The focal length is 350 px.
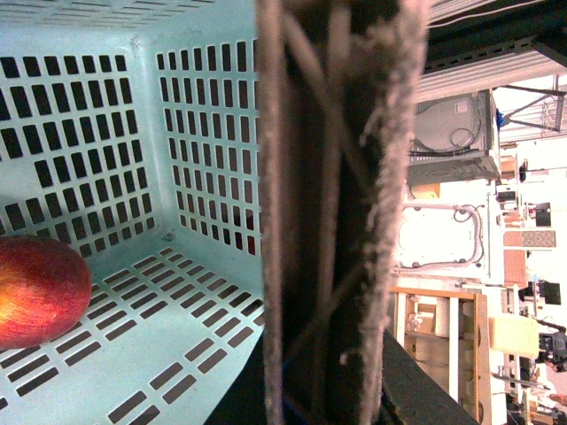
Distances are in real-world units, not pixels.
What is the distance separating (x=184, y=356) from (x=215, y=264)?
101 millimetres

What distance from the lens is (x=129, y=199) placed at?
0.323 meters

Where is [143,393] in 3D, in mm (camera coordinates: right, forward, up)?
(-89, 226, -114)

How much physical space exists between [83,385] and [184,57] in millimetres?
265

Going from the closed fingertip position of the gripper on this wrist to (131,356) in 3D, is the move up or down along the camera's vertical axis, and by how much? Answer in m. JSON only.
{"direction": "down", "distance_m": 0.078}

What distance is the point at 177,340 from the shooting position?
10.43 inches

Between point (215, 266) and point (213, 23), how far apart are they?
0.678ft

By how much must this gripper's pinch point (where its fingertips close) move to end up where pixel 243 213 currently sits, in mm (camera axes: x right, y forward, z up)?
(-42, 198, 24)

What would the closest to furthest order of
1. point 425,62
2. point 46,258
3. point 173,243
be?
1. point 46,258
2. point 173,243
3. point 425,62

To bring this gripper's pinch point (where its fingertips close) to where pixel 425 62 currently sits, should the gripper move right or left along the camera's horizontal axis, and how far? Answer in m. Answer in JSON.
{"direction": "right", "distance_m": 0.287}

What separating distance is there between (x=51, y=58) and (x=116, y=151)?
0.266 feet

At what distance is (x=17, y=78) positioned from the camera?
0.234m

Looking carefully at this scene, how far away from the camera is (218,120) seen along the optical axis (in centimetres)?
28.2

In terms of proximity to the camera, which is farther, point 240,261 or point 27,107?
point 240,261

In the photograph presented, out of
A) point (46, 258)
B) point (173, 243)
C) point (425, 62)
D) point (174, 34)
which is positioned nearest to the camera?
point (46, 258)

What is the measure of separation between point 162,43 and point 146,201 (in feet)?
0.461

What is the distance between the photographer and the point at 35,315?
211 mm

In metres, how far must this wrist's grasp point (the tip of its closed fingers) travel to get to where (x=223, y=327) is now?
0.199

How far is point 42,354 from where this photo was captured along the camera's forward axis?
0.237 metres

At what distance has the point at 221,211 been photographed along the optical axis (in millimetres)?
314

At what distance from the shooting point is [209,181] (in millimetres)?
311

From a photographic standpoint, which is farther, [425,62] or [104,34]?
[425,62]

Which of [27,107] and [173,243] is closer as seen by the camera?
[27,107]

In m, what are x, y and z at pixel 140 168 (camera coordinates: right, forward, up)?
(-0.132, 0.326, 0.044)

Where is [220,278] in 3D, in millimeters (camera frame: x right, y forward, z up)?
(-59, 333, -58)

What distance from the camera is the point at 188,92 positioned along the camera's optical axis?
0.290 meters

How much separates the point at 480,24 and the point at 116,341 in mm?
765
